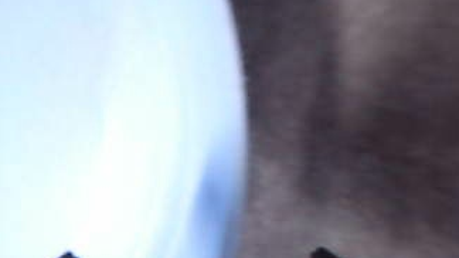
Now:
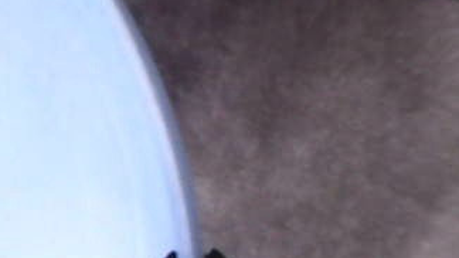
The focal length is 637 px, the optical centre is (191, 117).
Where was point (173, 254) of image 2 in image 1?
on the gripper
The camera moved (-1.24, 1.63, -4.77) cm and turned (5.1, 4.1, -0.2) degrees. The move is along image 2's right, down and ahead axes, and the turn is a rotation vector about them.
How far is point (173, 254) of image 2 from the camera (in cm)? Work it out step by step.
In image 1: it moves with the camera, so can't triangulate
Depth ≈ 11.6 cm
